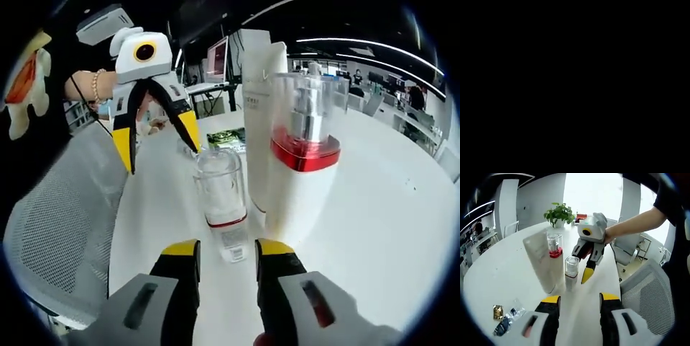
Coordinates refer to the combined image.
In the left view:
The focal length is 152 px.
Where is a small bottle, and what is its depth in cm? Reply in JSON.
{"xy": [220, 199], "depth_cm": 8.5}
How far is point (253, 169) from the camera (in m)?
0.149
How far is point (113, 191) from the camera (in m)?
0.270
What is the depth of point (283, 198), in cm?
9.0
